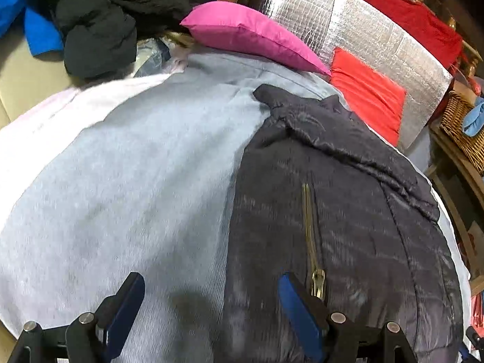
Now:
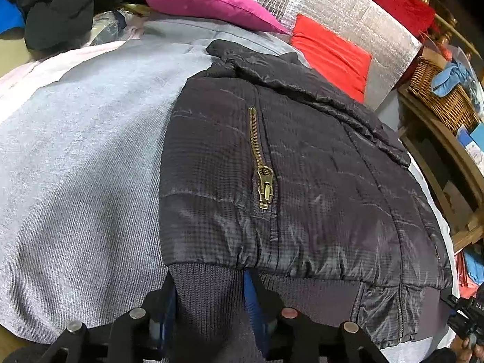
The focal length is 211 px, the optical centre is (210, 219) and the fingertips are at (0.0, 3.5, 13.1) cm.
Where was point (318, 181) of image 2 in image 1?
[358, 275]
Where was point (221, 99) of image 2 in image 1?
[278, 180]
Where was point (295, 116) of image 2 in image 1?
[342, 189]
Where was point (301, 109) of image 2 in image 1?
[347, 178]
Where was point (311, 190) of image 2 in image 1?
[352, 286]
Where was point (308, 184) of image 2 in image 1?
[350, 280]
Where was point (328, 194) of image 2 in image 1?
[364, 292]
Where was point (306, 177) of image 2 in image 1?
[349, 271]
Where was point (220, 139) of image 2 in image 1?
[280, 240]
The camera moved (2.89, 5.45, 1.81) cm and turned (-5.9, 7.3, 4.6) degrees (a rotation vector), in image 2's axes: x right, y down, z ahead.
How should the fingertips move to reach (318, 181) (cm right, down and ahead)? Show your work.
Same point in image 1: (358, 275)
Lens distortion: too large to triangulate
Estimated depth: about 15.1 cm
Right of the camera: about 8.6 cm
Down from the camera: about -3.0 cm
From the fingertips = (right, down, depth) - fingertips = (8.6, -3.0, 15.1) - (0.0, 3.5, 13.1) = (8.6, -6.5, 2.0) cm
Would the fingertips close on that exact spot? no
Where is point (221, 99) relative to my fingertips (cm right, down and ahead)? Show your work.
Same point in image 1: (278, 180)
Lens distortion: too large to triangulate
Estimated depth: about 18.1 cm
Right of the camera: about 1.0 cm
Down from the camera: about -11.6 cm
From the fingertips = (right, down, depth) - fingertips = (1.0, -11.6, 18.1) - (0.0, 3.5, 13.1) = (1.0, -15.1, 5.0) cm
Would the fingertips close on that exact spot? no
